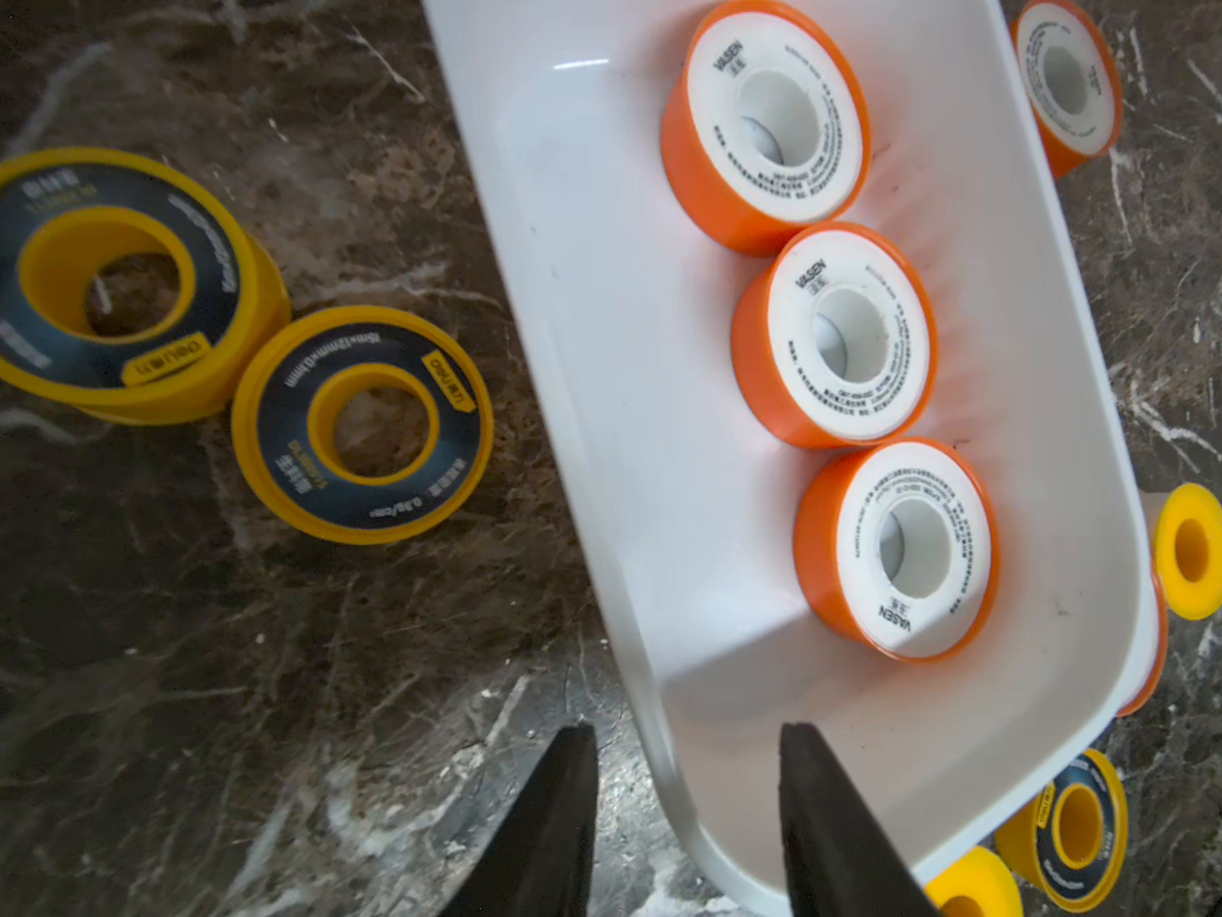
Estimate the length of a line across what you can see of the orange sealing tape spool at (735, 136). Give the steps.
Real size ≈ 7.7 cm
Edges: (667, 178), (850, 67)
Apparent size = √((850 − 667)² + (178 − 67)²) = 214 px
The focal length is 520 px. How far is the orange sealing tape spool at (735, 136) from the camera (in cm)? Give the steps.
Depth = focal length × real size / apparent size = 520 × 7.7 / 214 = 18.7 cm
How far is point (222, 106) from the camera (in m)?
0.14
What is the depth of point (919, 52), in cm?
17.0
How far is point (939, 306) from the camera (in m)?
0.19
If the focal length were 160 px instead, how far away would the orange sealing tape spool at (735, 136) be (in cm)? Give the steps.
Depth = focal length × real size / apparent size = 160 × 7.7 / 214 = 5.8 cm
